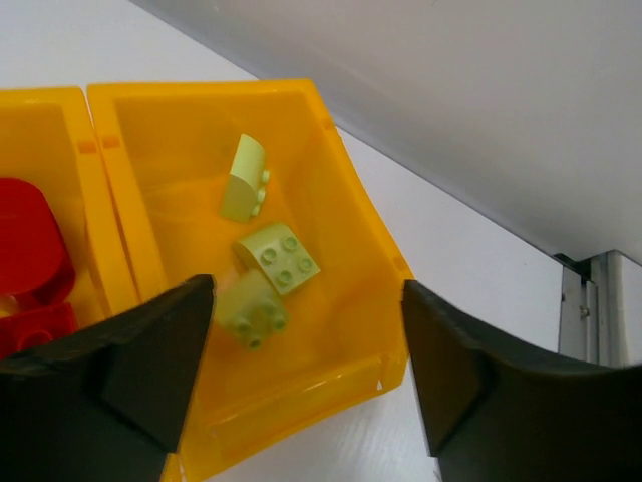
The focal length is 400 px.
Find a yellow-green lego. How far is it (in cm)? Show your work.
Location: (244, 196)
Endpoints: (237, 221), (258, 142)
Apparent span = sqrt((258 - 237)^2 + (221 - 142)^2) = 82 px
Actual span ≈ 5.2 cm
Depth = focal length * actual span / apparent span = 400 * 5.2 / 82 = 25.4 cm
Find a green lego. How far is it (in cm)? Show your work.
Location: (273, 250)
Endpoints: (256, 232), (297, 285)
Apparent span = sqrt((297 - 256)^2 + (285 - 232)^2) = 67 px
Actual span ≈ 4.2 cm
Depth = focal length * actual span / apparent span = 400 * 4.2 / 67 = 25.1 cm
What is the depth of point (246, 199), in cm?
23.6
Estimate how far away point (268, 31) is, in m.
0.34
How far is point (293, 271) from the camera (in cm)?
23.6
